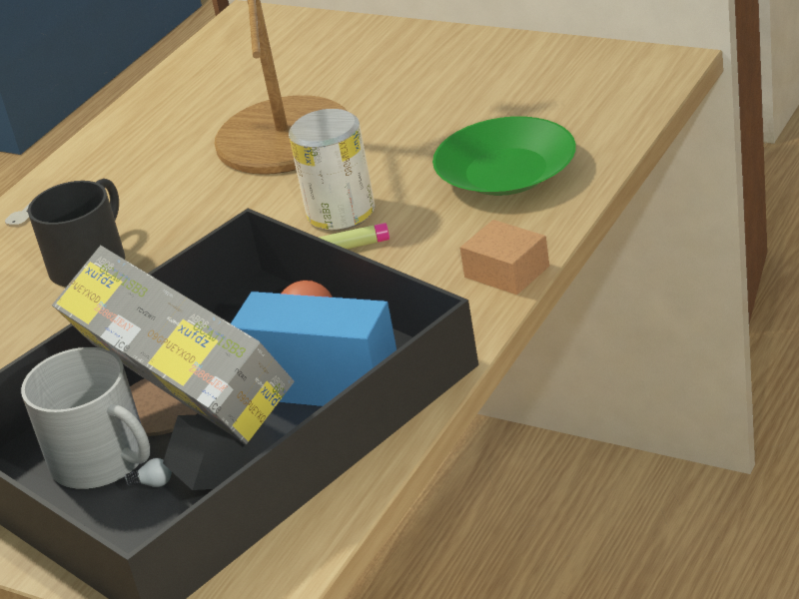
Check which of the mug seen at [78, 234] and the box seen at [319, 339] is farther from the camera.
That's the mug.
Who is nearer to the camera, point [474, 461] or the cube seen at [203, 452]?
Pretty sure it's the cube seen at [203, 452].
How far back from the lens is point [348, 93]?
I'd estimate 2.05 metres.
